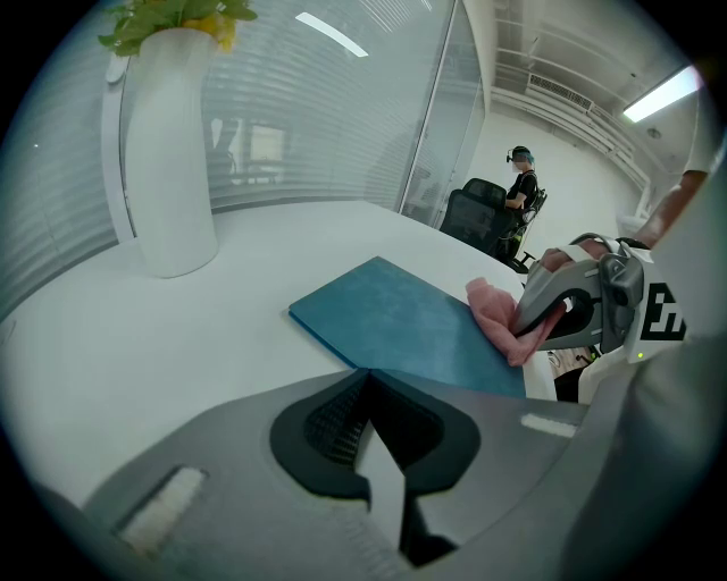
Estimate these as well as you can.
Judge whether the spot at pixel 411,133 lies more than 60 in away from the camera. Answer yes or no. no
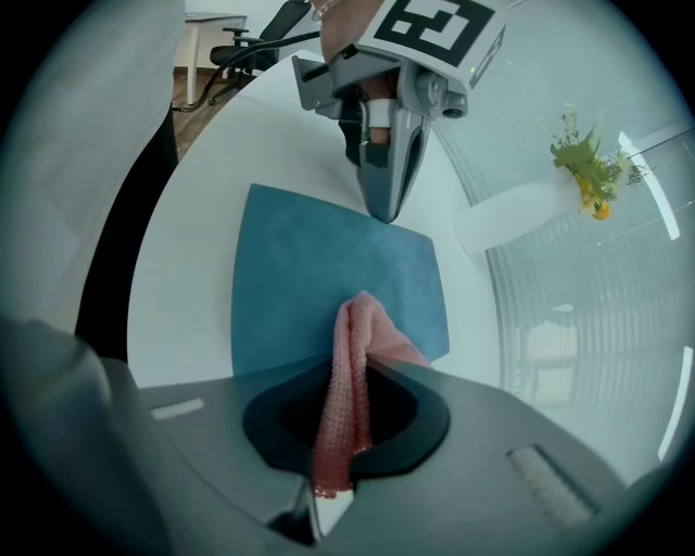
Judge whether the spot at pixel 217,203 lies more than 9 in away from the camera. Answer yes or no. no
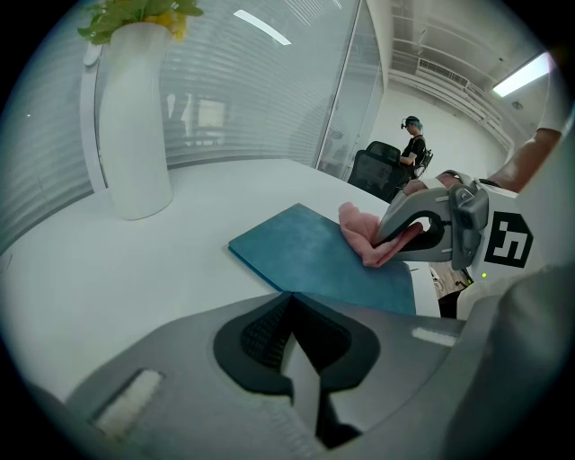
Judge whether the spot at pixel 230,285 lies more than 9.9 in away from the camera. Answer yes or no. no
